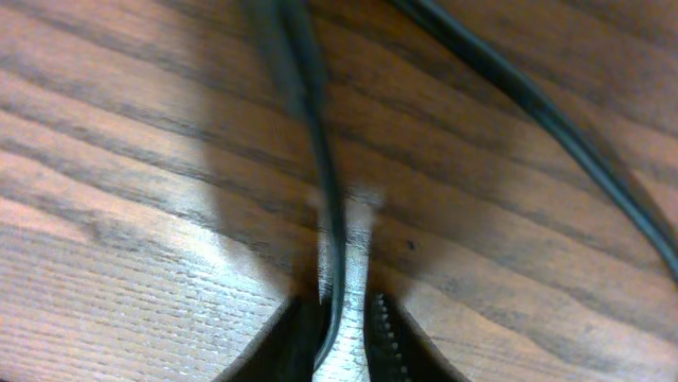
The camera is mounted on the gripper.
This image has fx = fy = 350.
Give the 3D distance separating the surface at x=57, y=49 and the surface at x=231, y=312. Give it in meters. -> 0.073 m.
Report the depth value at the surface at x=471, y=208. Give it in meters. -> 0.082 m.
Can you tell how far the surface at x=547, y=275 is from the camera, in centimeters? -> 9.1 cm.
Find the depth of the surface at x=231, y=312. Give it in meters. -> 0.097 m.
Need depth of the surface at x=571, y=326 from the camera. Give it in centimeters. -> 9.9 cm.
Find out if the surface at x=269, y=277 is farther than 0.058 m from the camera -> Yes.
